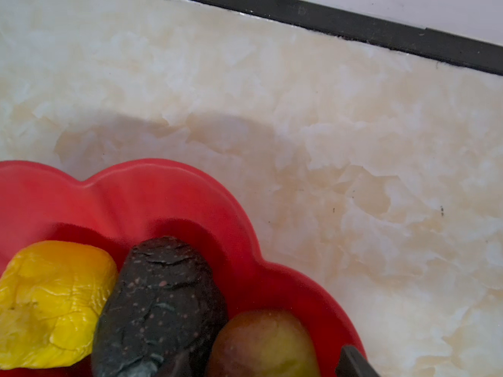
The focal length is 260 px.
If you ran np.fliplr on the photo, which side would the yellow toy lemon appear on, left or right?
right

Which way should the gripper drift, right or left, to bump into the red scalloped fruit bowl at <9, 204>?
left

